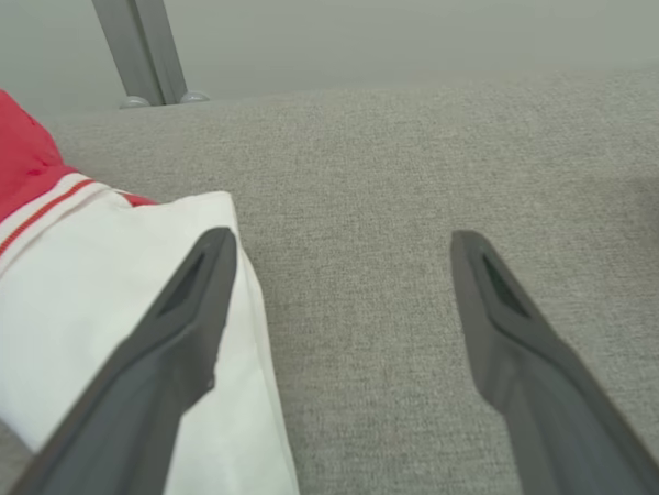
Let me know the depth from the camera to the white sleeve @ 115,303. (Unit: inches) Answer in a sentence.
Relative to the camera, the white sleeve @ 115,303 sits at a depth of 6.1 inches.
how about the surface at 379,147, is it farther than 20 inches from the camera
Nope.
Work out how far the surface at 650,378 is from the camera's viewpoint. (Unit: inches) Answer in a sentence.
By my estimate, the surface at 650,378 is 6.7 inches from the camera.
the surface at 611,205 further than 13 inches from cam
Nope.
